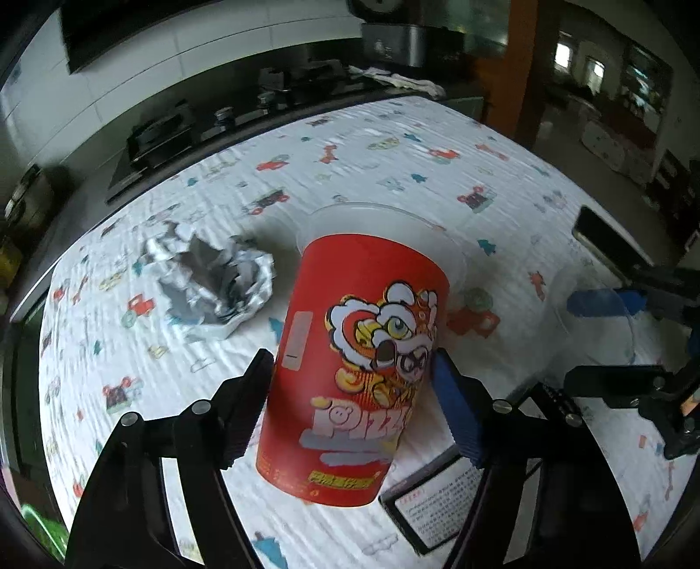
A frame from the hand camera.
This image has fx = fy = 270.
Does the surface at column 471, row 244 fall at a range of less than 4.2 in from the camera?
no

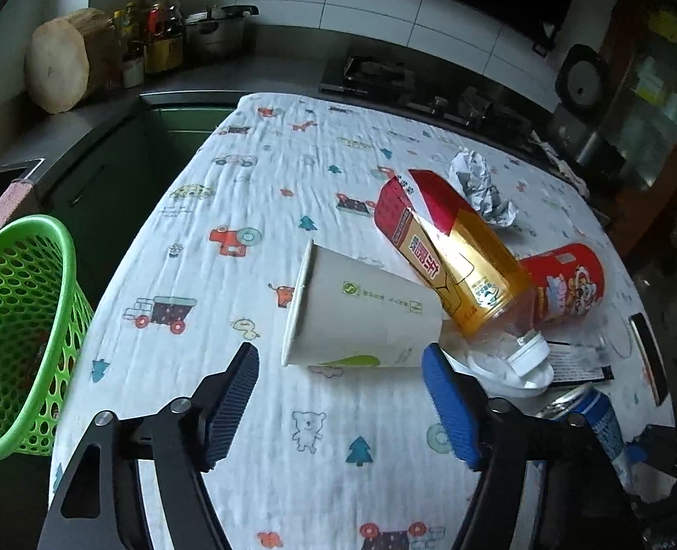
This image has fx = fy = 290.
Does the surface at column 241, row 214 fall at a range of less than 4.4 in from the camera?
no

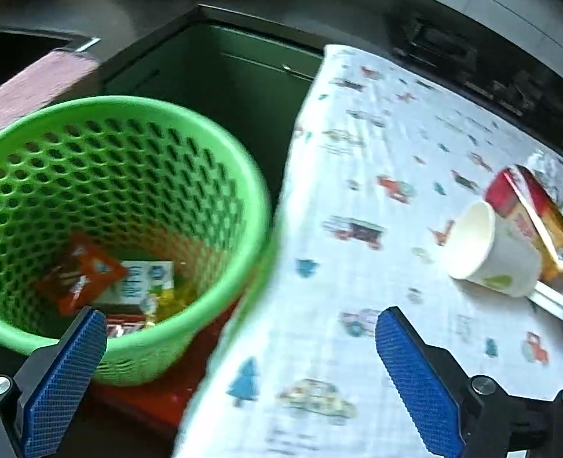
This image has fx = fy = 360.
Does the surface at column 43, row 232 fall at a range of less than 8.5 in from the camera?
no

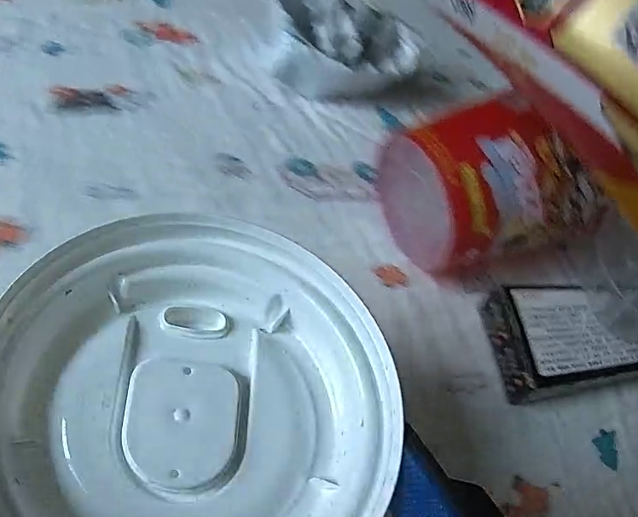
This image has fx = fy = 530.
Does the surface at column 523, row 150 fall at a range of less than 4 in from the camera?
no

